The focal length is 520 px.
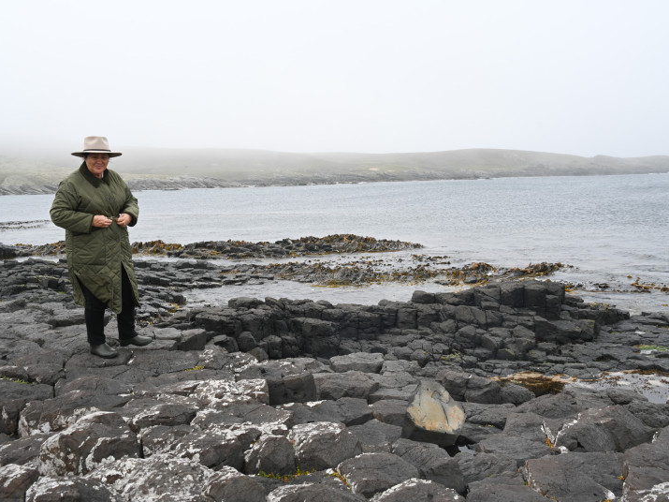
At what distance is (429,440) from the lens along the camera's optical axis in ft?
26.4

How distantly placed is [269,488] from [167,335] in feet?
21.7

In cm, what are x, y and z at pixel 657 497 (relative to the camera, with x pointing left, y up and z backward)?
(-338, -258, -541)

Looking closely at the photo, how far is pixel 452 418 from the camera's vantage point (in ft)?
27.1

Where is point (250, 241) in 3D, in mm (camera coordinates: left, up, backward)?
(7548, 875, -46935)

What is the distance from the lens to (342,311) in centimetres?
1803

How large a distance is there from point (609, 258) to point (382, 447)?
1244 inches

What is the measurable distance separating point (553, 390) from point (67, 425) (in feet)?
36.8

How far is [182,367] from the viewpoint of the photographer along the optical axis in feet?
31.2

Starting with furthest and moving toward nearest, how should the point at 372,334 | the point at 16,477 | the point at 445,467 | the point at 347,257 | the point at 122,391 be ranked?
the point at 347,257 > the point at 372,334 > the point at 122,391 > the point at 445,467 > the point at 16,477

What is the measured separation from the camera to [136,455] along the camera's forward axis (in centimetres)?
595

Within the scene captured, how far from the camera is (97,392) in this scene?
7.76 m

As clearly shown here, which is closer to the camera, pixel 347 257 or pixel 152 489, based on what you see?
pixel 152 489

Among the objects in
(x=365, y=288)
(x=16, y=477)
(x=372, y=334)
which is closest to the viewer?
(x=16, y=477)

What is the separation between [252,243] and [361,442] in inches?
1395

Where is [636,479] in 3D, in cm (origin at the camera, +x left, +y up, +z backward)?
(-347, -262, -593)

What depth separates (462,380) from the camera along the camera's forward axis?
11.3 metres

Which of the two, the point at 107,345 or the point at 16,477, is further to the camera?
the point at 107,345

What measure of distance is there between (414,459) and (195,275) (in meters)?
24.0

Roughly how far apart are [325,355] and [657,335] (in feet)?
35.9

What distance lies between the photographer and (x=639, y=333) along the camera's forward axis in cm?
1737

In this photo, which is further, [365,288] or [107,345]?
[365,288]

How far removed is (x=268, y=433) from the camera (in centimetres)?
660
